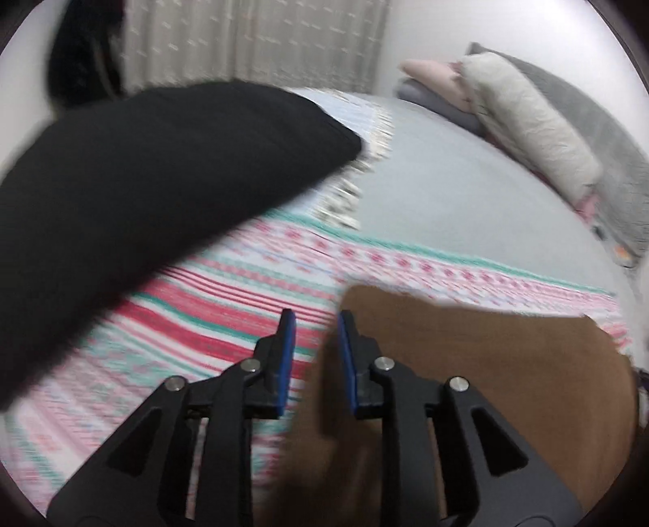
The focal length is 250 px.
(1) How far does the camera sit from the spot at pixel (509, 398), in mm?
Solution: 116 millimetres.
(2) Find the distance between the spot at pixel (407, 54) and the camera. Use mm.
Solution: 1597 millimetres.
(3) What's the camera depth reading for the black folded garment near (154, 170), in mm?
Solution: 159 millimetres.
